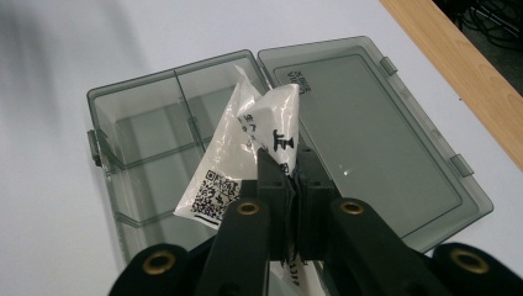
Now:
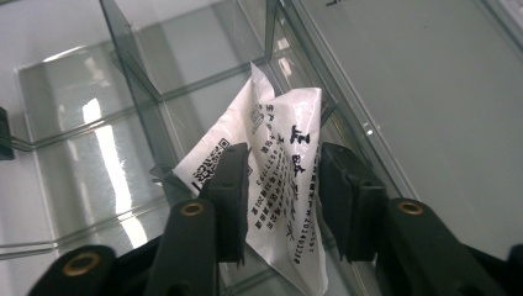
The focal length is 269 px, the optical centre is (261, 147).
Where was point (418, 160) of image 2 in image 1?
[350, 182]
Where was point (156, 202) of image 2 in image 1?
hidden
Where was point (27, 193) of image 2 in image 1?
[121, 194]
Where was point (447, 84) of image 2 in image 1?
[367, 139]
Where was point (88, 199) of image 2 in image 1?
[158, 198]
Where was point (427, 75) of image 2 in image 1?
[356, 133]
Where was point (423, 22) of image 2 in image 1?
[355, 102]
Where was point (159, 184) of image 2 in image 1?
hidden
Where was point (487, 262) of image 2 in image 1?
on the gripper
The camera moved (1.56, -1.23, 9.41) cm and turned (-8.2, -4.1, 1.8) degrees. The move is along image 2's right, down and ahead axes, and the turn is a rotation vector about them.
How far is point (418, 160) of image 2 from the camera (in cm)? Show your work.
In image 1: (350, 182)
Lens distortion: small
Without the rotation = (350, 182) rotated by (8.2, 4.1, -1.8) degrees = (372, 141)
Parallax in x = 372 - 418 = -46 px
Pixels from centre = 372 - 261 = 111 px
Depth = (focal length * move right - pixels from centre * move ahead) / parallax = (269 * 1.56 - 111 * 9.41) / (-46) = (419.64 - 1044.51) / (-46) = -624.87 / (-46) = 13.6 cm
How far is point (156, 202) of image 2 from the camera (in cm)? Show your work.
In image 1: hidden, so can't triangulate
Depth by eye: about 12.2 cm
